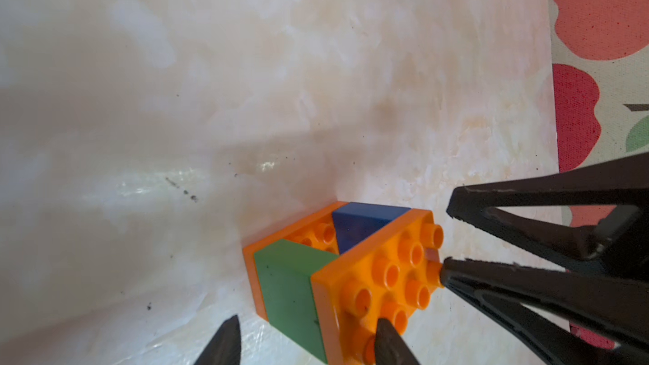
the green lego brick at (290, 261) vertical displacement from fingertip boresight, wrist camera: 0.005 m up
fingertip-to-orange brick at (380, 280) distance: 0.029 m
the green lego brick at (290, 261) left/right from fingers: 0.006 m left
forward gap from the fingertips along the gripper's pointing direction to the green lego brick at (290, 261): 0.023 m
